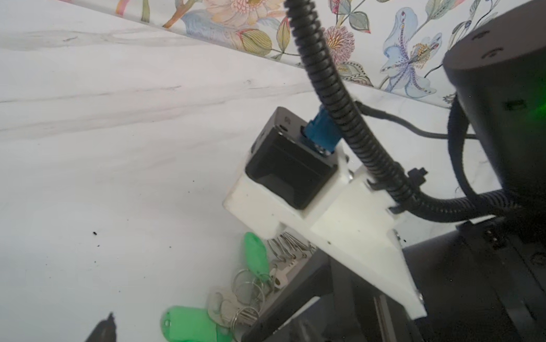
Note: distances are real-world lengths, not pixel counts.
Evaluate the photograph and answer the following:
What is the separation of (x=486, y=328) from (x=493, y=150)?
0.213 feet

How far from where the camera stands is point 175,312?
0.23 metres

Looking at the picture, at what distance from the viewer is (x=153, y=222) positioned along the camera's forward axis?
10.52 inches

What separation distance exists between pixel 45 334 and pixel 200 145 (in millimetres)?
209

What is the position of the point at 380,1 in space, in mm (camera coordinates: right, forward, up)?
(172, 613, 266)

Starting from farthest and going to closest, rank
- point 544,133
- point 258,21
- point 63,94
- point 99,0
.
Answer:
point 258,21, point 99,0, point 63,94, point 544,133

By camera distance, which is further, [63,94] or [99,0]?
[99,0]

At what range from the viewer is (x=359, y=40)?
657 millimetres

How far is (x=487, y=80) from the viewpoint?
5.32 inches

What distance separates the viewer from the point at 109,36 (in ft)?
1.29

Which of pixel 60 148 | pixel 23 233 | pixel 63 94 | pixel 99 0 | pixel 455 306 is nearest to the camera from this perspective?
pixel 455 306

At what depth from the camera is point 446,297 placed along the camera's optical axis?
0.551 feet

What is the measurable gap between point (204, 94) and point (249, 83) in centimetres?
8.9

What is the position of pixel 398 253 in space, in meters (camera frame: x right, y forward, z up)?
(0.052, 0.171, -0.033)

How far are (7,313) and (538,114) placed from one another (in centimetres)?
25.6

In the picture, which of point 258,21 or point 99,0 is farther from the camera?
point 258,21

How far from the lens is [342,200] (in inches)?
6.11

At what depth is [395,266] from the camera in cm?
16.4

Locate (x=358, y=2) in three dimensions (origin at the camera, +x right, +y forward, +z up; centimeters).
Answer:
(13.5, 60.1, 26.2)

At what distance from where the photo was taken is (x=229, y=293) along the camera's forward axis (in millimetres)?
265

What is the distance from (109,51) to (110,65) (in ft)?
0.09

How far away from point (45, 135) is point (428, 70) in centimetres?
72.4
